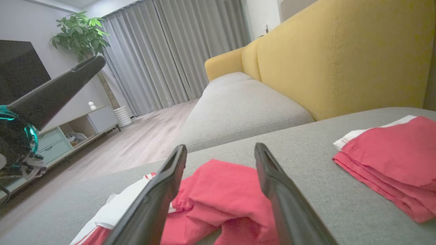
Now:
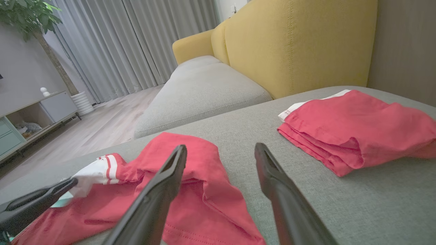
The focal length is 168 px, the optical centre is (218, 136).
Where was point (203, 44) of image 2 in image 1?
[234, 61]
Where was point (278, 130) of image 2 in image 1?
[333, 160]
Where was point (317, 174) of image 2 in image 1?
[390, 217]
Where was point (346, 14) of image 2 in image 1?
[399, 31]
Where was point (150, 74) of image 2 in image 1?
[182, 89]
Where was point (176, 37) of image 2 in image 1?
[208, 55]
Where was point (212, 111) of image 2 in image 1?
[249, 130]
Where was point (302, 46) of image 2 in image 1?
[349, 64]
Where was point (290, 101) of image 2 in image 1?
[339, 125]
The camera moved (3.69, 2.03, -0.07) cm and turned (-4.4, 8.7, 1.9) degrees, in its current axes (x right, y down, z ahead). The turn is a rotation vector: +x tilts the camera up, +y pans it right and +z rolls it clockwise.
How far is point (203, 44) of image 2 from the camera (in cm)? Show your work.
Same point in image 1: (234, 61)
Lens distortion: small
With the camera's turn undone = (234, 61) rotated by (4.4, -8.7, -1.9) degrees = (206, 45)
Disparity in x = 206 − 203 = 3 px, too small to triangulate
Estimated depth ≈ 249.7 cm
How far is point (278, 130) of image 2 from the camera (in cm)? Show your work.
Same point in image 1: (333, 160)
Lens distortion: small
With the camera's turn undone = (333, 160) rotated by (4.4, -8.7, -1.9) degrees = (299, 142)
Disparity in x = 299 − 278 = 21 px
Pixels from centre = 299 − 218 = 81 px
Depth = (focal length × move right − pixels from centre × move ahead) ÷ disparity = (168 × 3.69 − 81 × (-0.07)) ÷ 21 = (619.92 − (-5.67)) ÷ 21 = 625.59 ÷ 21 = 29.8 cm
